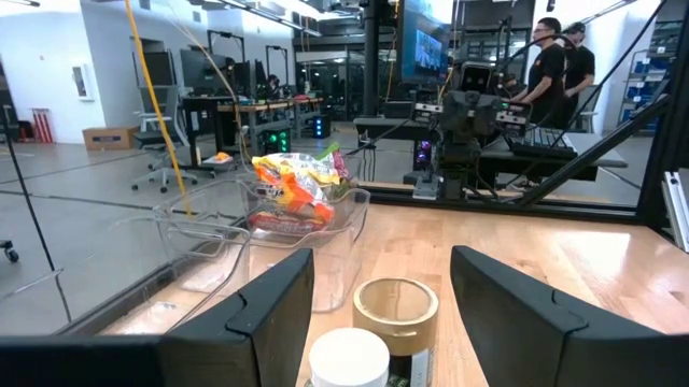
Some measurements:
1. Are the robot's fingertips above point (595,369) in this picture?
yes
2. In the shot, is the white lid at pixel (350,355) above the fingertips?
no
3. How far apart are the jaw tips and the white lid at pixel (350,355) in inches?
4.1 in
